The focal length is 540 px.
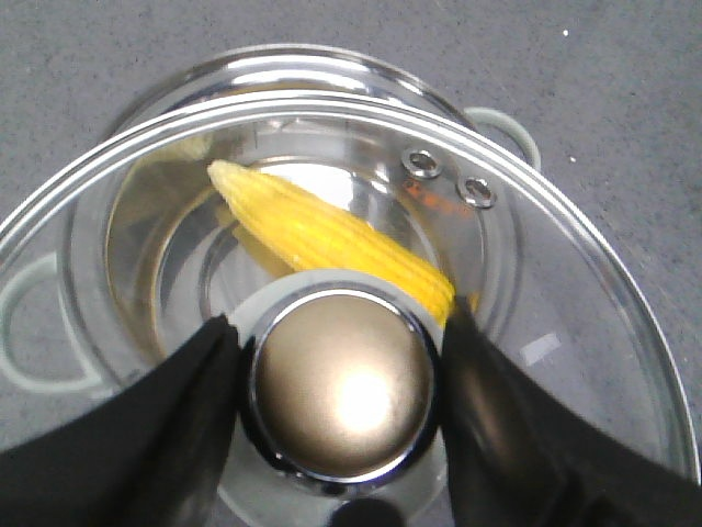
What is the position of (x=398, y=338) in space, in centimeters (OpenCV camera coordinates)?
(1.0, 2.1, 11.2)

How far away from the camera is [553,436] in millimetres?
77

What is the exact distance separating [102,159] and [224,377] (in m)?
0.106

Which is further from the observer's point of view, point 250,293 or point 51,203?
point 250,293

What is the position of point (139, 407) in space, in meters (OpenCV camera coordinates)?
(-0.031, 0.025, 0.079)

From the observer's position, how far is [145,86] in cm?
49.0

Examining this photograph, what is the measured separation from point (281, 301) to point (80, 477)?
58 millimetres

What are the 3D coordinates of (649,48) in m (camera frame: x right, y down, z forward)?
(0.318, -0.203, 0.580)

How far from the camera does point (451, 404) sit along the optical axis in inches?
4.24

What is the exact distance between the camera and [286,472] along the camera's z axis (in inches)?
4.05

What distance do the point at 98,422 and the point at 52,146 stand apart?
1.444 feet

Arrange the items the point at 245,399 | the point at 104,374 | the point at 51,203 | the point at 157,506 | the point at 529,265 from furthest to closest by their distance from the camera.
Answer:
the point at 529,265, the point at 104,374, the point at 51,203, the point at 245,399, the point at 157,506

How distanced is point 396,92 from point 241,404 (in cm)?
22.8

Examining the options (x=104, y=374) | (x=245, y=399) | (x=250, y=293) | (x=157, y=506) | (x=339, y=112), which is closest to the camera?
(x=157, y=506)

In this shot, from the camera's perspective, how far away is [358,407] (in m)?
0.105

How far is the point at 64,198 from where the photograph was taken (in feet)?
0.564

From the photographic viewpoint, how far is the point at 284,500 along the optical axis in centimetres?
10.9

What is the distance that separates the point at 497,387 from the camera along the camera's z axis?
0.092m

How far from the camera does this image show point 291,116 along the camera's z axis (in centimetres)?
20.7

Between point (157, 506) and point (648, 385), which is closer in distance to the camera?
point (157, 506)

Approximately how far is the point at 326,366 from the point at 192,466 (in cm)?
3.1

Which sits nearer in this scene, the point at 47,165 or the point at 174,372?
the point at 174,372

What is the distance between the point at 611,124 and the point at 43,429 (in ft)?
1.733
